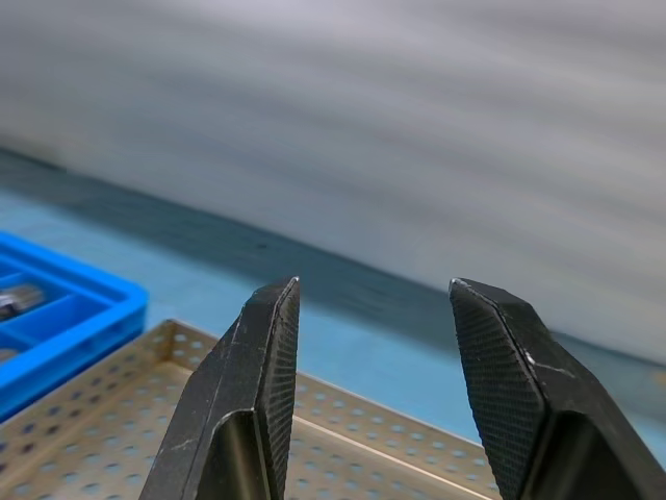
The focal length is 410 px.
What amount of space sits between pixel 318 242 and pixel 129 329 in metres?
0.36

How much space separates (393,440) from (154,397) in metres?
0.18

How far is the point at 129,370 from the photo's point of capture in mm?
296

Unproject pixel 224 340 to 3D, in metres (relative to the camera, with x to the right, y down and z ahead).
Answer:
(-0.019, 0.016, 0.074)

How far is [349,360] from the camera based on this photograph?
394 mm

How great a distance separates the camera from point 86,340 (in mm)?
253

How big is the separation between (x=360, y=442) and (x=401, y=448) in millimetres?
30

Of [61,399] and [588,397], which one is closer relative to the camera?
[588,397]

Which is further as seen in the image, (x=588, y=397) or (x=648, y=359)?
(x=648, y=359)

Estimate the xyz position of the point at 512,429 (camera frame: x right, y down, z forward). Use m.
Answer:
(0.031, 0.030, 0.069)

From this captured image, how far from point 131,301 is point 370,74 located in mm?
401

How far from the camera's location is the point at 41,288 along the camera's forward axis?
1.077 ft

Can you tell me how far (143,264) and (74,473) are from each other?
0.895ft

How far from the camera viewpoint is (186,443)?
58 mm

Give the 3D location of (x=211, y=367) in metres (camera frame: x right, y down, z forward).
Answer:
(-0.019, 0.020, 0.069)

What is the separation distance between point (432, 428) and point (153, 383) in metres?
0.21

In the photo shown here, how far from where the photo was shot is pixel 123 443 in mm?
260

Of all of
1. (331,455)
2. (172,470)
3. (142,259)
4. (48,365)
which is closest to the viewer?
(172,470)

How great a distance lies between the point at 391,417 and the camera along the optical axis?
0.965 feet

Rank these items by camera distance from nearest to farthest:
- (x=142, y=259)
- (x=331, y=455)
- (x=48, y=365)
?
(x=48, y=365), (x=331, y=455), (x=142, y=259)

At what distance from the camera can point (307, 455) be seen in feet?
0.94

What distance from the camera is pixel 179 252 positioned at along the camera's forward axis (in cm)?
52.4
